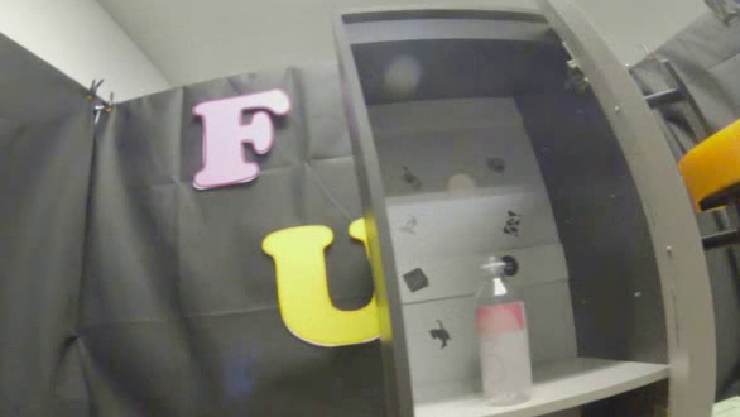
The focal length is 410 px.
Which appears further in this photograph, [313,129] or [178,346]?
[313,129]

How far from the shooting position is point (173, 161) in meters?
1.079

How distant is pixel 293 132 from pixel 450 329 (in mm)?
757

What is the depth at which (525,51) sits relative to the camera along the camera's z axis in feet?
2.123

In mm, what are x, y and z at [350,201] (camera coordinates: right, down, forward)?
(-49, -21, 1032)

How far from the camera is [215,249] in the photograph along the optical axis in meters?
0.971

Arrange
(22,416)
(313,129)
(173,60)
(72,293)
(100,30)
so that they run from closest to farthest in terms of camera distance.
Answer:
(22,416) → (72,293) → (313,129) → (100,30) → (173,60)

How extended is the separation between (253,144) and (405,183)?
1.697 feet

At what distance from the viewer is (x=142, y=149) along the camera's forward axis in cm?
108.6

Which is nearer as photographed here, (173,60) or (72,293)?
(72,293)

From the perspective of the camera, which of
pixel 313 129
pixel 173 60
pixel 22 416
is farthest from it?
pixel 173 60

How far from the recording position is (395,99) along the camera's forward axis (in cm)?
87.8

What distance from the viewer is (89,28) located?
1663 millimetres

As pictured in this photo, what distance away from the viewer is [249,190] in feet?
3.458

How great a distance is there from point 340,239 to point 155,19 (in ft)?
7.567

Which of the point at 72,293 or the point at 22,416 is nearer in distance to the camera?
the point at 22,416

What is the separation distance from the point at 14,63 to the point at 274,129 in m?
0.839

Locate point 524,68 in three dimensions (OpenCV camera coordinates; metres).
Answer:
(0.313, -0.324, 0.727)

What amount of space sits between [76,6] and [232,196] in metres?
1.816

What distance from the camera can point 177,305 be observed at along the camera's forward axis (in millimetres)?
908

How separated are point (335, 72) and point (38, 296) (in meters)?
1.138

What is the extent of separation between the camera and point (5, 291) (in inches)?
23.93

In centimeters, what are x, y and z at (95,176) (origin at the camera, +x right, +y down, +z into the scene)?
(-81.7, -14.5, 101.9)
